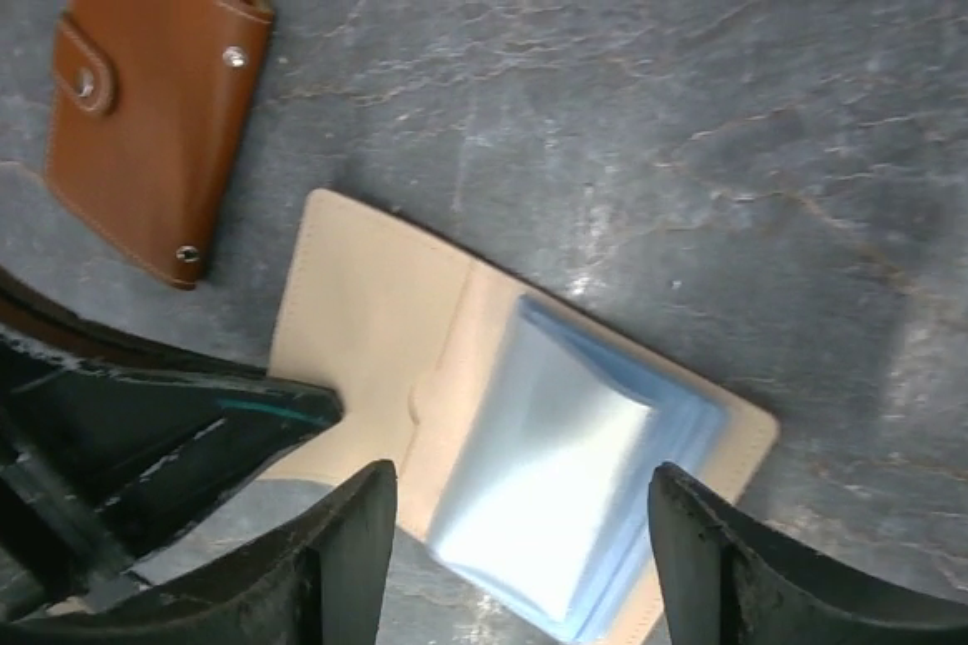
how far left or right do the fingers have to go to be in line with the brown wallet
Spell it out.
Twelve centimetres left.
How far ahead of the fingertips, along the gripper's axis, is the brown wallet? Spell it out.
Fourteen centimetres.
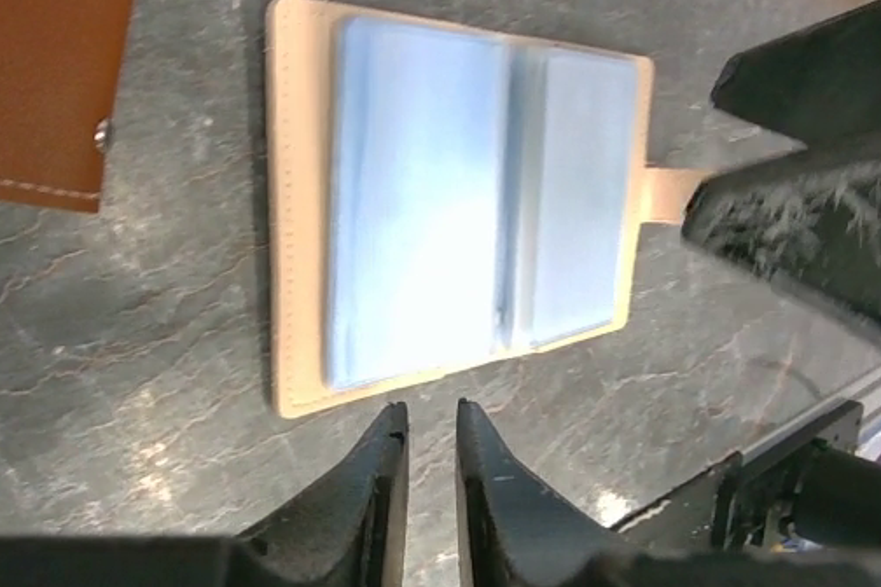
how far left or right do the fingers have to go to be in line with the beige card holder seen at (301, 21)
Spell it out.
Three centimetres left.
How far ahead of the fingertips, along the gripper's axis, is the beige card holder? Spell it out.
Eight centimetres.
